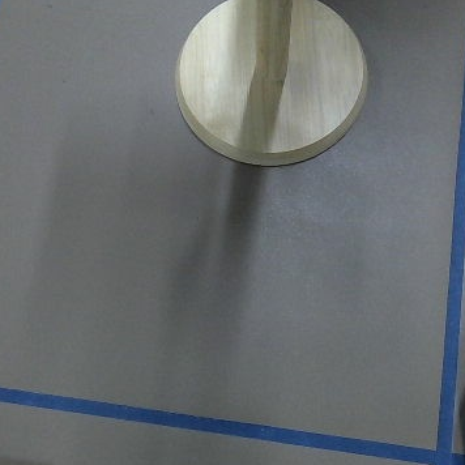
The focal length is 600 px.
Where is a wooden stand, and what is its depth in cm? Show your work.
Pixel: (271, 68)
Edges: (176, 81), (366, 81)
Apparent size = 366 - 176 = 190 px
Physical size ~ 14.7 cm
Distance = focal length * physical size / apparent size = 600 * 14.7 / 190 = 46.4 cm
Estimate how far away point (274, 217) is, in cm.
45.6
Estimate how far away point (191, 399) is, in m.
0.425
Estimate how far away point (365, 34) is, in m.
0.492
